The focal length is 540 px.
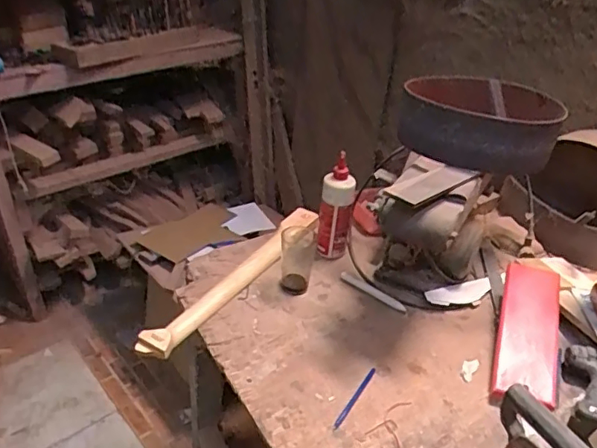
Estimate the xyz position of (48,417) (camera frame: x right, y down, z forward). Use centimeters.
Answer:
(-75.7, 58.6, 164.0)

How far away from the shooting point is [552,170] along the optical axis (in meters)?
1.257

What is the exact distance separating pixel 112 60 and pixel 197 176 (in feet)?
2.248

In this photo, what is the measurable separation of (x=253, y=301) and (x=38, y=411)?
100.5cm

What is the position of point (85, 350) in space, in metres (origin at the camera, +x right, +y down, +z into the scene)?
(-0.736, 0.438, 1.873)

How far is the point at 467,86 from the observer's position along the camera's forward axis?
111.0 centimetres

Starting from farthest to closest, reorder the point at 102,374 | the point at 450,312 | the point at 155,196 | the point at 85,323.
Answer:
the point at 155,196 → the point at 85,323 → the point at 102,374 → the point at 450,312

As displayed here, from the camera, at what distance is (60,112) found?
5.560 ft

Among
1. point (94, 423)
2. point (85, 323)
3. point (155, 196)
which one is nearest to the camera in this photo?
point (94, 423)

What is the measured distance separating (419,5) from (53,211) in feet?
4.537

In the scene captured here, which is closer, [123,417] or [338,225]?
[338,225]

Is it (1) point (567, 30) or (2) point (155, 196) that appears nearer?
(1) point (567, 30)

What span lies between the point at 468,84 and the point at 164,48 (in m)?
1.048

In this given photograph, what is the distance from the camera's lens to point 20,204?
1831 mm

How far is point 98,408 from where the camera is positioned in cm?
163.7

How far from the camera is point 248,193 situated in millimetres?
2246

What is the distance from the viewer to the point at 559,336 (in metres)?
0.937

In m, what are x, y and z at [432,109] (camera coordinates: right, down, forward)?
(0.232, -0.197, 0.936)

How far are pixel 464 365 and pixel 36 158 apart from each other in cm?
134.0

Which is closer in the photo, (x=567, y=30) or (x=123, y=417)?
(x=567, y=30)

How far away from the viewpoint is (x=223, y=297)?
1.042 metres

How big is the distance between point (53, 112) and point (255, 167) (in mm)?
798

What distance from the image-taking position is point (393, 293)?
1072 mm
